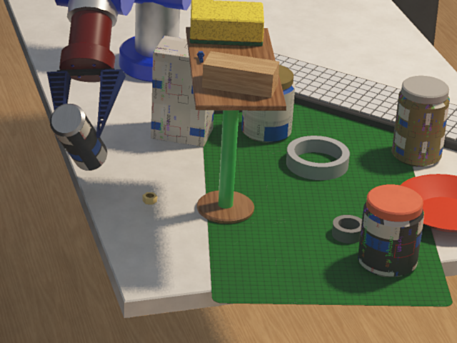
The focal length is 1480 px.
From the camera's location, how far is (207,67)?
201.4cm

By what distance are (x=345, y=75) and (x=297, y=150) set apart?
28.5 cm

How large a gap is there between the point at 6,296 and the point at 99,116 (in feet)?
4.23

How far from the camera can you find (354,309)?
134.83 inches

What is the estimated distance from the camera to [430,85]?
7.625 feet

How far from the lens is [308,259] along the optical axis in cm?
211.5

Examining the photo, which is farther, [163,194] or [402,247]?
[163,194]

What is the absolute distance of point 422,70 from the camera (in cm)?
265.8

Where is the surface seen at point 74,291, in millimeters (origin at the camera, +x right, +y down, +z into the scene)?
(-356, 277, 3432)

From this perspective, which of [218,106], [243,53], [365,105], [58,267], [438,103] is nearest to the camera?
[218,106]

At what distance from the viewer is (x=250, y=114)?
2381 mm

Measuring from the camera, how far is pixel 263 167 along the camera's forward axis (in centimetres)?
233.1

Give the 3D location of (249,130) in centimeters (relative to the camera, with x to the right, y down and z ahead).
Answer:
(3.4, -6.6, 239.5)

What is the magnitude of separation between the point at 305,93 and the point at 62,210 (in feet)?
4.42

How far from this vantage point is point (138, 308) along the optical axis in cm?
201.7

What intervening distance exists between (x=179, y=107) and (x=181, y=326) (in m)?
1.08

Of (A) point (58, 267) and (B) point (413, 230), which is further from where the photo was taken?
(A) point (58, 267)

